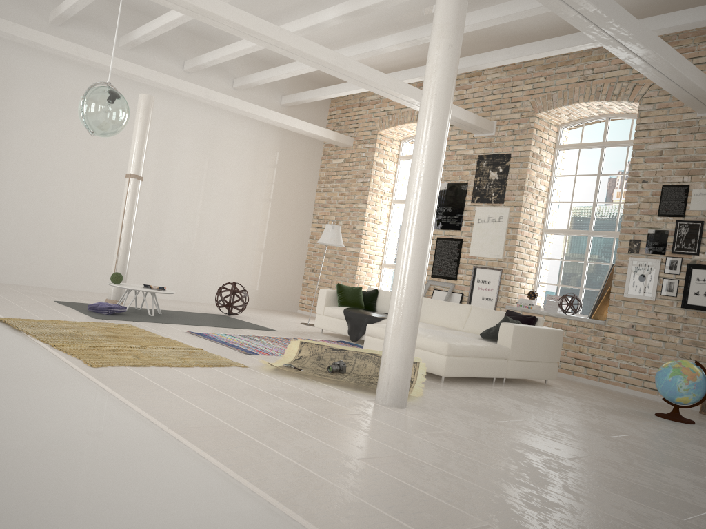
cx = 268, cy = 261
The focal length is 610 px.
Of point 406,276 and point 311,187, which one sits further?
point 311,187

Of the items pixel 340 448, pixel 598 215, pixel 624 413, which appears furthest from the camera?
pixel 598 215

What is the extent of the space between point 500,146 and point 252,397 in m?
7.08

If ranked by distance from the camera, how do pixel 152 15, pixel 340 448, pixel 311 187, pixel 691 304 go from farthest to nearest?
pixel 311 187 > pixel 152 15 > pixel 691 304 > pixel 340 448

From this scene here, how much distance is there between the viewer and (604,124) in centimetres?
900

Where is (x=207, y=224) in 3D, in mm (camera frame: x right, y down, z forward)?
(-1132, -697, 11518)

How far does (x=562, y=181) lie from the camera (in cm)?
941

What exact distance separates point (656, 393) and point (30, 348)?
7.09 m

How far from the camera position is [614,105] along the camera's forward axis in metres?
8.42

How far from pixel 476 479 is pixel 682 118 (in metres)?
6.65

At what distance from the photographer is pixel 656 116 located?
25.6ft

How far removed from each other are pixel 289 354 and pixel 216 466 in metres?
3.43

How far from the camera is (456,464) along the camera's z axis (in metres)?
3.32

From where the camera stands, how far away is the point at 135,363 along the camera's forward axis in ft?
15.5

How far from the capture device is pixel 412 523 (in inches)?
94.8

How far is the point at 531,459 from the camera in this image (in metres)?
3.69

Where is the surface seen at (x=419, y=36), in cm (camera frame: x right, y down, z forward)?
(196, -291, 795)

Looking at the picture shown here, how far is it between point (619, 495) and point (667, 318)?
518 cm

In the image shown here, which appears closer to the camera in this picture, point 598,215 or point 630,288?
point 630,288

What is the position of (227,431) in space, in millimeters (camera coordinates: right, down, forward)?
(-216, 909, 3281)

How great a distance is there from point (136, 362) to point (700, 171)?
6933mm

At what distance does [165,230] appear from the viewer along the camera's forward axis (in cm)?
1101

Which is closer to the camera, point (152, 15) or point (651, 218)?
point (651, 218)
